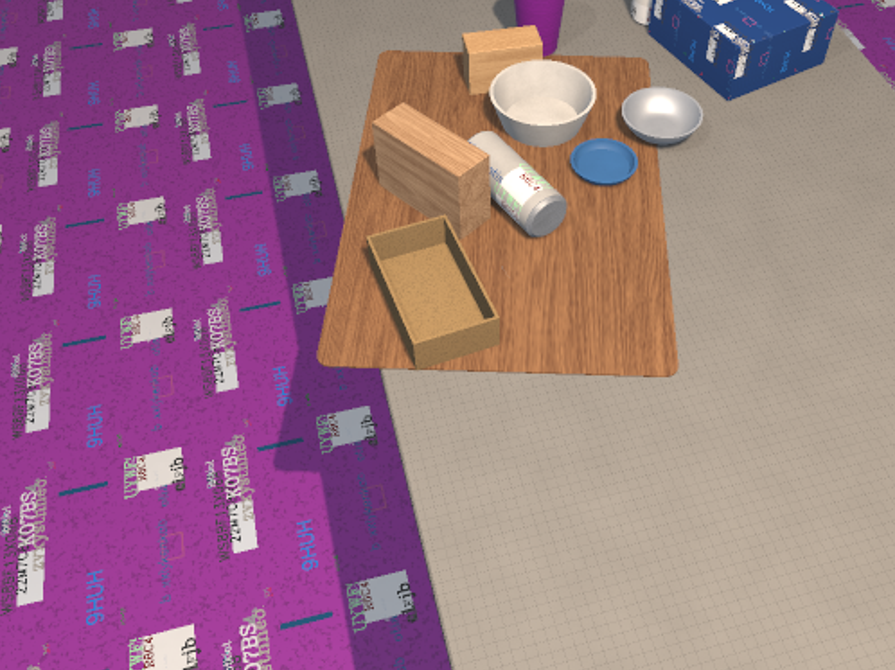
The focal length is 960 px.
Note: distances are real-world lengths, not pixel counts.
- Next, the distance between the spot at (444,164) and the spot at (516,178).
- 8.4 cm
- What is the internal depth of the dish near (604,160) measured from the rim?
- 0.9 cm
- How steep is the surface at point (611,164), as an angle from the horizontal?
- 0 degrees
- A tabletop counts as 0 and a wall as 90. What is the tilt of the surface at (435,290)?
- 0 degrees
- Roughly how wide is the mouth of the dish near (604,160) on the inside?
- 6.9 cm
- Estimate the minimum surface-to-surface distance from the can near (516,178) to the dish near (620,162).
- 5.4 cm
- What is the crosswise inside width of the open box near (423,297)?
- 7.9 cm
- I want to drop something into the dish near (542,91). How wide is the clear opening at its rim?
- 11.5 cm
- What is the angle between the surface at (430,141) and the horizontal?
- 0 degrees
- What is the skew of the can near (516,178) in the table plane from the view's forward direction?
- 29 degrees
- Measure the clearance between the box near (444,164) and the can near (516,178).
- 0.8 cm
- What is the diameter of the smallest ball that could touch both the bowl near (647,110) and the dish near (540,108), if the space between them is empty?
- 3.4 cm
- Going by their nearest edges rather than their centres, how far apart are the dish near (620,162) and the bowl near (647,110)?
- 1.7 cm
